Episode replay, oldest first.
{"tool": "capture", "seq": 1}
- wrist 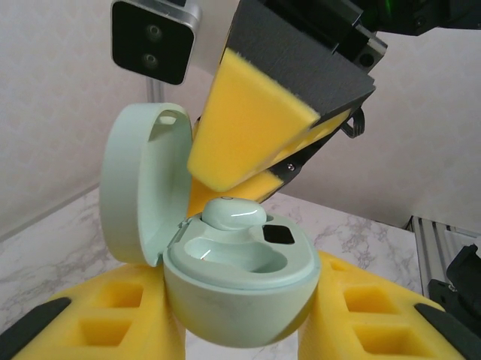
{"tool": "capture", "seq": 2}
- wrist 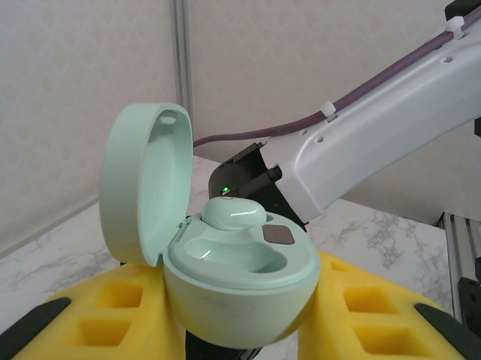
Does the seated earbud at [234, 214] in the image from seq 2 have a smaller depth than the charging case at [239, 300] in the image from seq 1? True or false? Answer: False.
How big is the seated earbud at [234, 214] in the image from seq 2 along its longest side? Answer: 2.1 cm.
